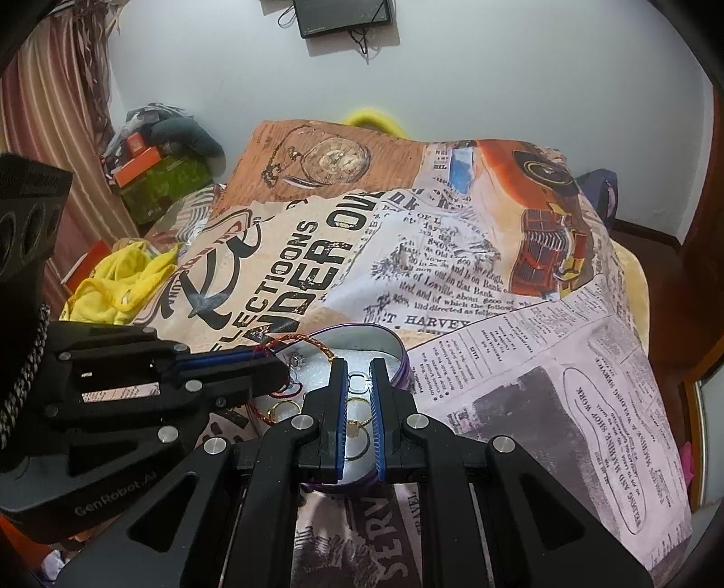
In terms of distance to the camera, between pixel <442, 129> and pixel <546, 262> the larger belongs to pixel <442, 129>.
The depth of pixel <205, 491> is 1.9 inches.
From the viewpoint of this photo, pixel <194, 205> is 35.6 inches away.
As far as I can tell, pixel <246, 449> is 2.7 inches from the camera.
The z-distance from the camera to pixel <119, 211> is 48.0 inches.
Relative to the camera, pixel <158, 191> sits at a depth of 45.5 inches.
From pixel <246, 449> to pixel <119, 211> it is 75.4 inches.
Pixel <158, 191> and pixel <442, 129> are 58.1 inches apart.
